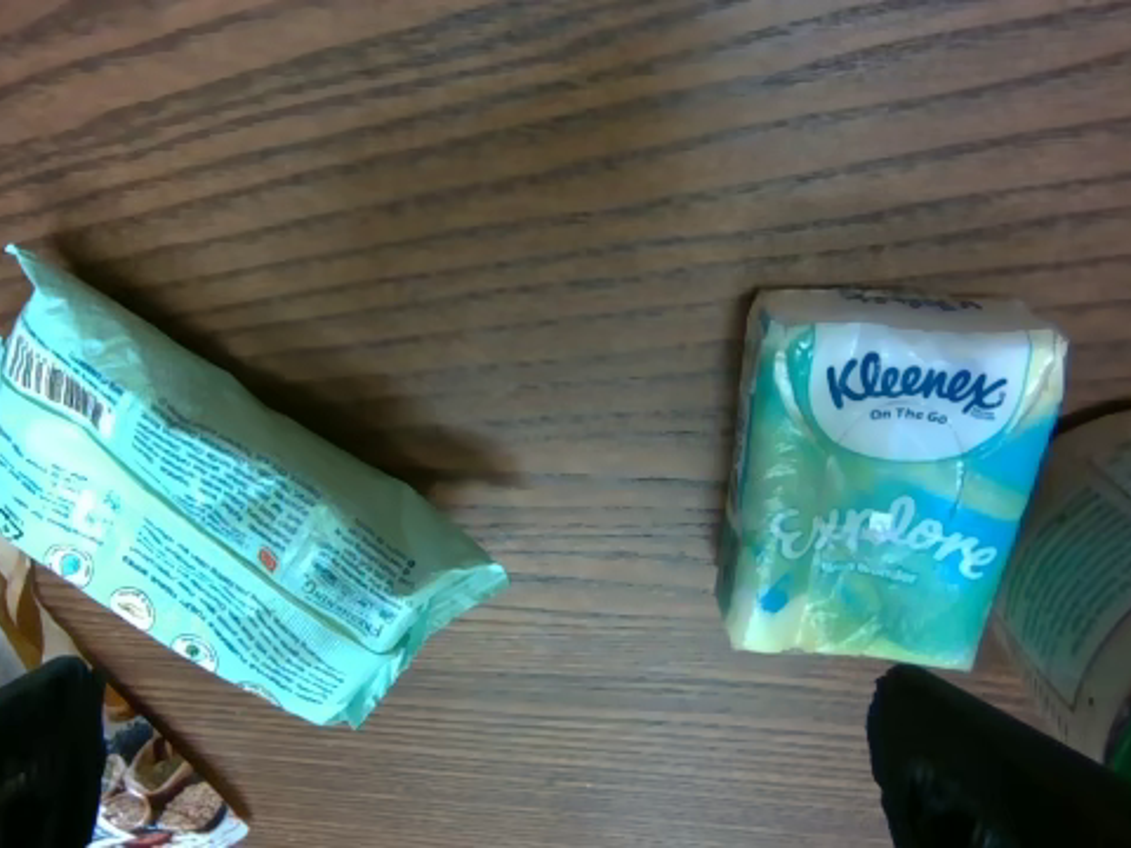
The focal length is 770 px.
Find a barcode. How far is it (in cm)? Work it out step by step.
Pixel: (31, 368)
Opposite edges: (10, 351), (100, 424)
Span in the image = √((100 - 10)² + (424 - 351)²) = 116 px
True span ≈ 2.4 cm
Depth = focal length × true span / span in the image = 770 × 2.4 / 116 = 15.9 cm
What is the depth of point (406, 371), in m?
0.176
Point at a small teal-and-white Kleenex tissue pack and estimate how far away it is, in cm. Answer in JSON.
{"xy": [901, 385], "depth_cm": 13.4}
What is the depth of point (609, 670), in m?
0.207
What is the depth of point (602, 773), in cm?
22.5
